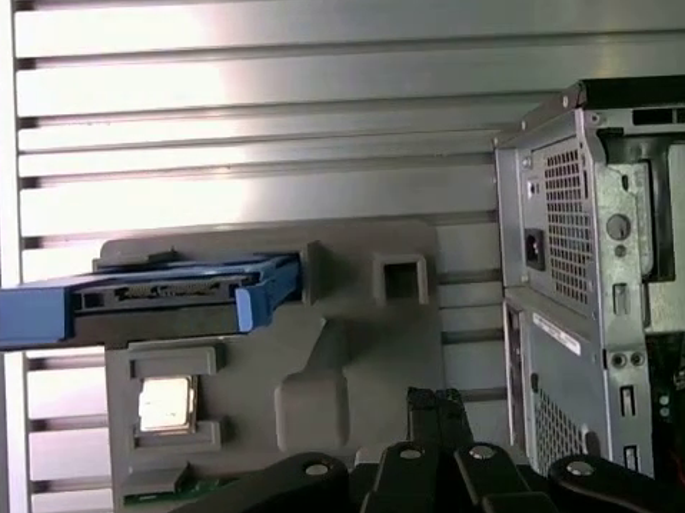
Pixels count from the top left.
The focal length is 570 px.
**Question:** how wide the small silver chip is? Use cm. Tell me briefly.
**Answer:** 3.4 centimetres wide.

